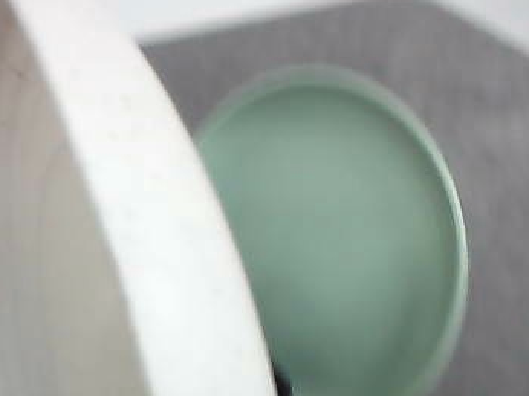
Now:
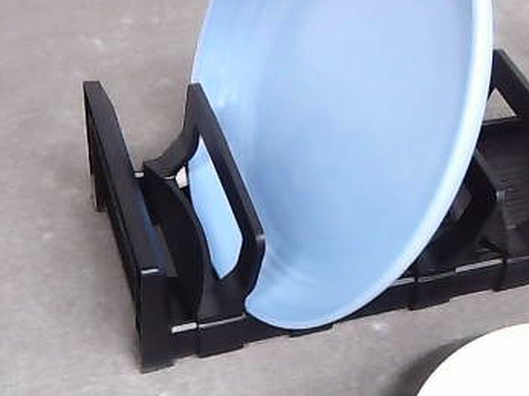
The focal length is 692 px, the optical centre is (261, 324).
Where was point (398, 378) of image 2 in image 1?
out of view
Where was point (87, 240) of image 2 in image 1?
out of view
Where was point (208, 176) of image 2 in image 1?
out of view
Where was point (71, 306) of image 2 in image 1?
out of view
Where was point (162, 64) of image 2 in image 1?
out of view
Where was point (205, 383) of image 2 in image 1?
out of view
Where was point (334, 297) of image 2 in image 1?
out of view
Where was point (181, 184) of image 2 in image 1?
out of view
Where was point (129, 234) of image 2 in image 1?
out of view
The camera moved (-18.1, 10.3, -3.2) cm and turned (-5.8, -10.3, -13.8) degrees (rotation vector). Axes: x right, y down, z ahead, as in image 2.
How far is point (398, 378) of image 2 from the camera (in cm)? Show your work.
Match in image 1: out of view, so can't triangulate
Depth by eye ≈ 36.5 cm
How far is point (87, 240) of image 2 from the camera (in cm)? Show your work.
Match in image 1: out of view, so can't triangulate
Depth by eye ≈ 38.7 cm
